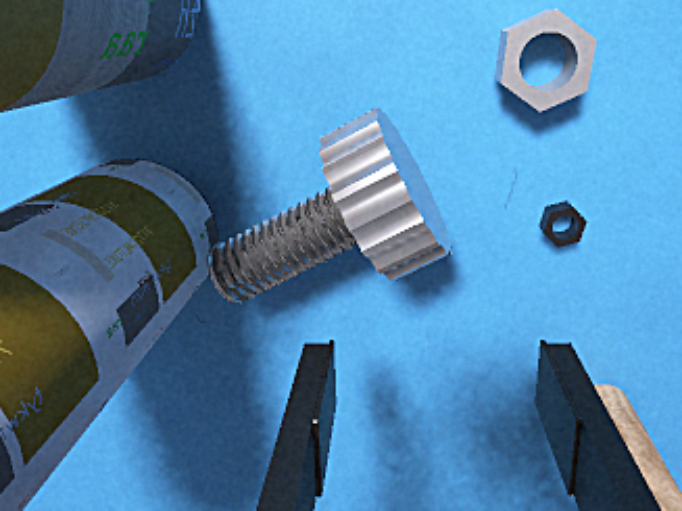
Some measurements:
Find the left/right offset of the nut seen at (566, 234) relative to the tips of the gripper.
4.8 cm to the right.

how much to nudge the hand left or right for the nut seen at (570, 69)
4.2 cm to the right.

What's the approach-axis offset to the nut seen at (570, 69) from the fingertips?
Approximately 4.8 cm.

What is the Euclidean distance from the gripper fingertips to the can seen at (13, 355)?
Approximately 8.9 cm.

